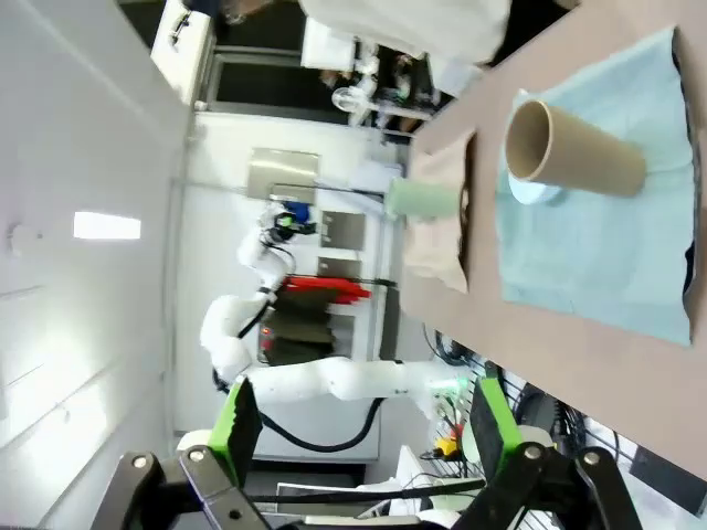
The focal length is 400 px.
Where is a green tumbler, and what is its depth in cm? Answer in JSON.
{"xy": [415, 199], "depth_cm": 88.1}
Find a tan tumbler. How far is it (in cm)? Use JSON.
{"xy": [554, 148], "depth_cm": 33.1}
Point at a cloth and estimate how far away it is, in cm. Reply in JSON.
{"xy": [588, 254], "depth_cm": 46.6}
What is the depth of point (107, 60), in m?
2.087
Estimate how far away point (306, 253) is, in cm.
453.4
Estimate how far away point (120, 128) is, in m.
2.548
